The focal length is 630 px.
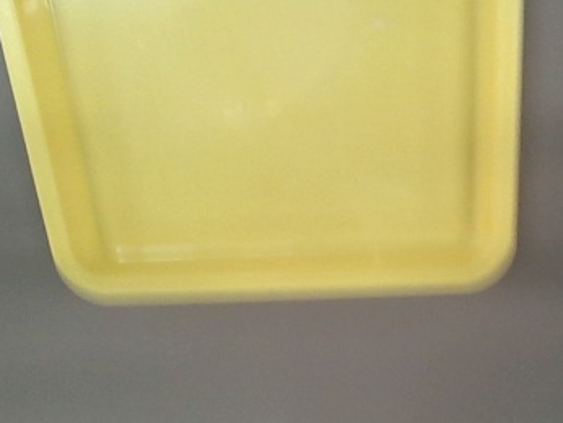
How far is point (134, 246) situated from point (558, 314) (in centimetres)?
33.3

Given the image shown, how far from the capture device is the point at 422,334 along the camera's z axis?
48.5cm

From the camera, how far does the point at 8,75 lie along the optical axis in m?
0.479

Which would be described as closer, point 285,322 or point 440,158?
point 440,158

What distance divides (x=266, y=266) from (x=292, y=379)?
0.343ft

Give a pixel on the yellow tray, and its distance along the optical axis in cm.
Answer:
(261,83), 45.0 cm

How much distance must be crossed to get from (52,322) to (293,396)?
0.202m

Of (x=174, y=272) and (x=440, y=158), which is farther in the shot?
(x=174, y=272)

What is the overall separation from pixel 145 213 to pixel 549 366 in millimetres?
337

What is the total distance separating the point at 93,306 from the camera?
524 mm

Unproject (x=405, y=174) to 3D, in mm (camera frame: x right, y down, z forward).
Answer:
(91, -27, 452)

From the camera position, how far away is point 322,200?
18.44 inches

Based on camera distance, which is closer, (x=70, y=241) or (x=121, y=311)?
(x=70, y=241)

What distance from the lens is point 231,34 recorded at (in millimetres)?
444

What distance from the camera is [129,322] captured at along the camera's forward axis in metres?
0.523

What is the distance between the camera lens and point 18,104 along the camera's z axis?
0.454 metres

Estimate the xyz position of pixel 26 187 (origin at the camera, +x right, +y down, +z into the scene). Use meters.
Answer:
(-0.186, -0.017, 0.502)

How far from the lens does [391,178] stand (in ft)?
1.493
